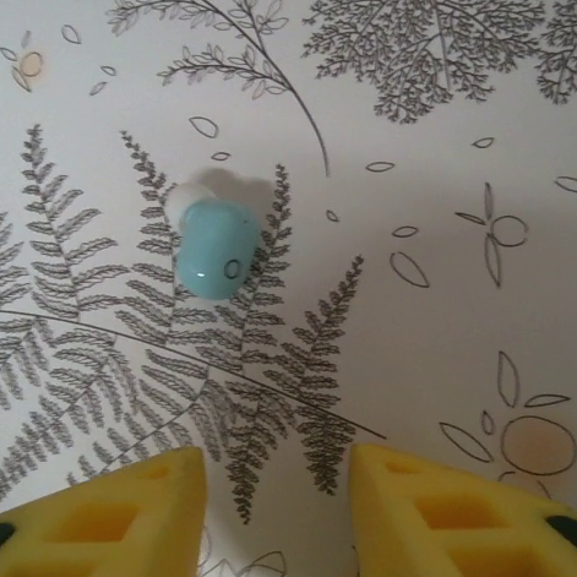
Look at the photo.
How far does the camera sit from the small teal earbud?
Approximately 102 mm.

Would the jaws have to travel up or down in the wrist-cam image to be aimed directly at the small teal earbud?
Up, in its own frame.

Must the jaws be moved left so they line up with the small teal earbud?
Yes.

